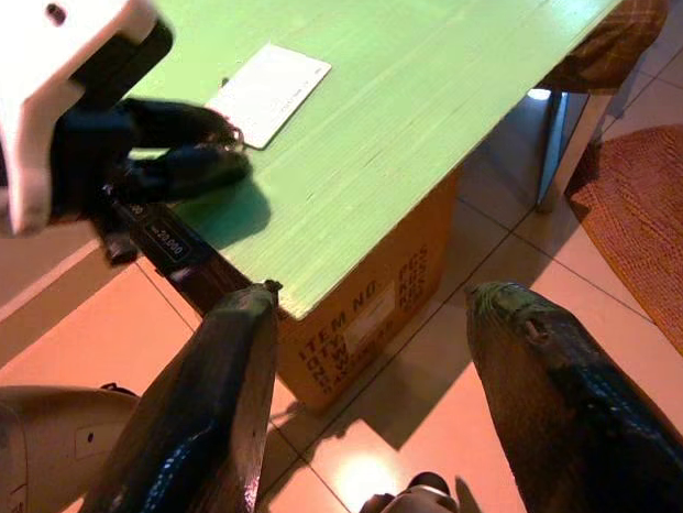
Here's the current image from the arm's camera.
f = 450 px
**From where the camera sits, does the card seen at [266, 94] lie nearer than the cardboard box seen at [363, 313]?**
Yep.

